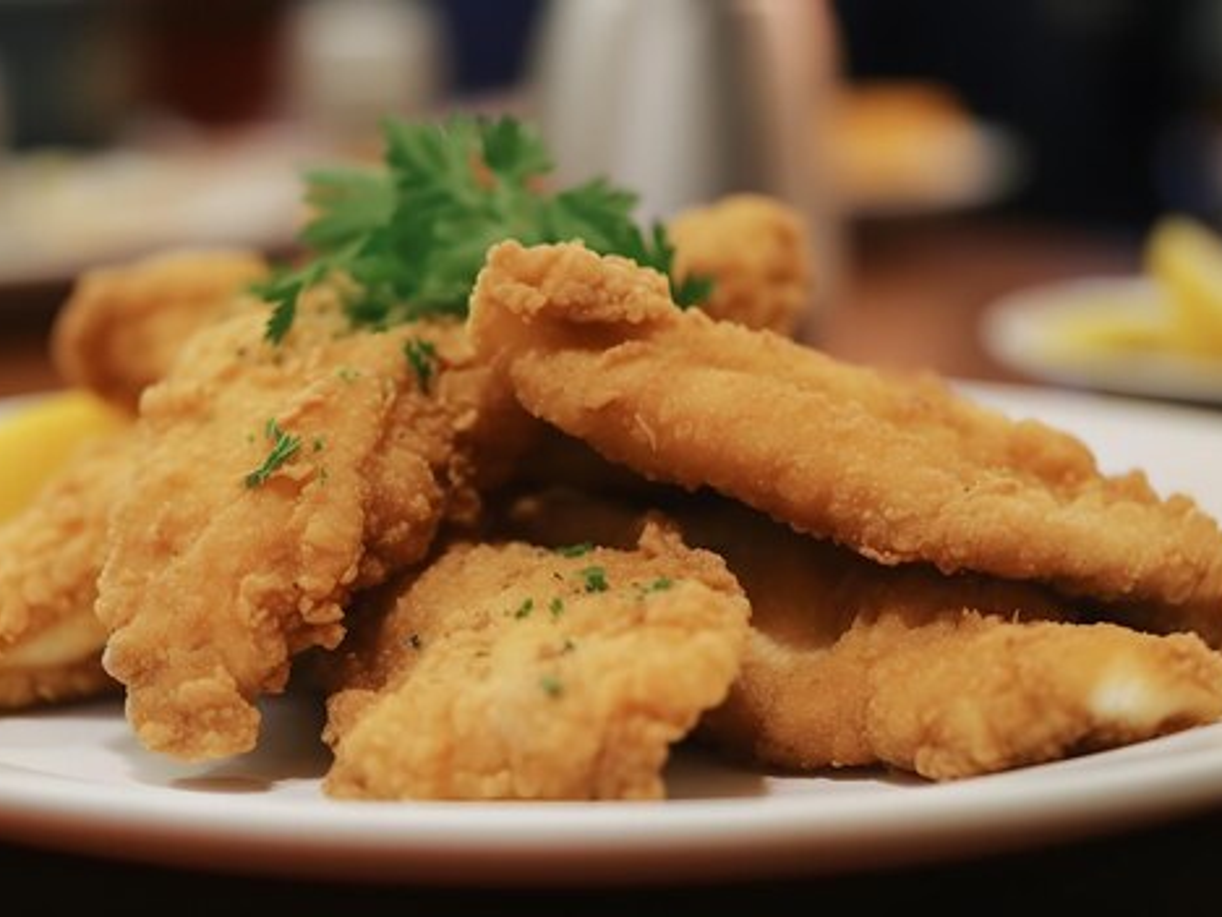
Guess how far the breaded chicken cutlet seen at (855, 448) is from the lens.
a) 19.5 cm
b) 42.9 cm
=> b)
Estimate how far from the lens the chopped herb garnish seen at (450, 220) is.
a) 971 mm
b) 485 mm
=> b)
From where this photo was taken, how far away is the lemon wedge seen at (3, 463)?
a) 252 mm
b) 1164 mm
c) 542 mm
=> c)
